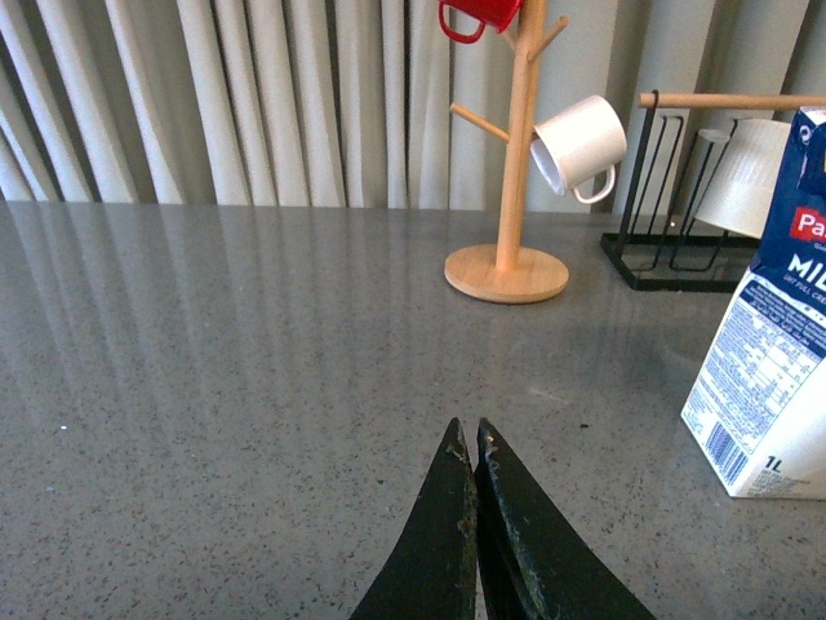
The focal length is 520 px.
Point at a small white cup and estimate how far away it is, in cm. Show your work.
Pixel: (578, 146)
Endpoints: (541, 175), (625, 133)
Apparent size = sqrt((625 - 541)^2 + (175 - 133)^2) = 94 px
Actual size ≈ 8.7 cm
Depth = focal length * actual size / apparent size = 520 * 8.7 / 94 = 48.1 cm
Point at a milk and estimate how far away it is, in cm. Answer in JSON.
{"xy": [775, 349], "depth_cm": 26.7}
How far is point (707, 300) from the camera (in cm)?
50.2
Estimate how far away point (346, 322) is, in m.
0.46
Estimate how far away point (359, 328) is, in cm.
44.5
